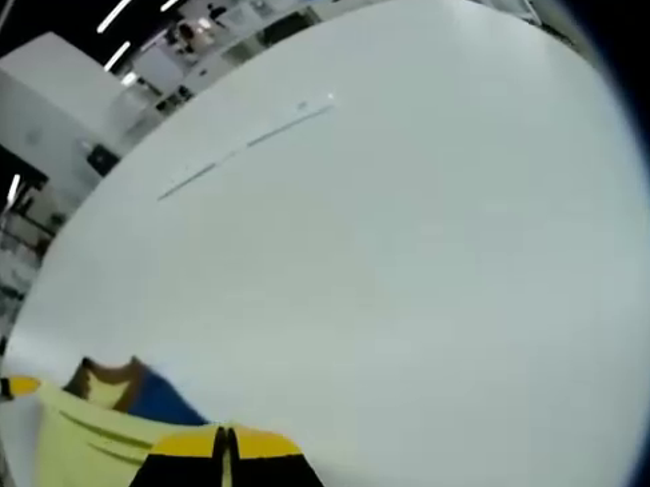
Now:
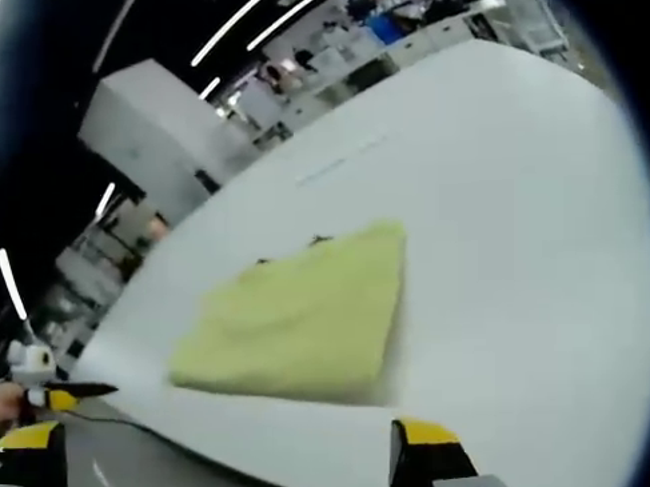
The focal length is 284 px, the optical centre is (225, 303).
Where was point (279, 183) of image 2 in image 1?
[143, 188]
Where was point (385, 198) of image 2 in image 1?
[251, 293]
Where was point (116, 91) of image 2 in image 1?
[11, 73]
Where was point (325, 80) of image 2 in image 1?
[235, 36]
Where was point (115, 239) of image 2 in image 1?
[30, 222]
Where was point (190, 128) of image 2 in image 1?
[88, 103]
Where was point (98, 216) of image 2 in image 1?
[10, 202]
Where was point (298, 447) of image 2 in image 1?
out of view
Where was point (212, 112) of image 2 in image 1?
[116, 82]
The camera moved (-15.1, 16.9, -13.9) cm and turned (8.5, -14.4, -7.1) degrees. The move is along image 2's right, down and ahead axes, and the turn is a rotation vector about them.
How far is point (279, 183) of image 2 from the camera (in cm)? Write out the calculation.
In image 1: (143, 188)
Lens distortion: too large to triangulate
Depth by eye ≈ 72.9 cm
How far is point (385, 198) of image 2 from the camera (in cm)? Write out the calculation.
In image 1: (251, 293)
Lens distortion: too large to triangulate
Depth by eye ≈ 32.1 cm
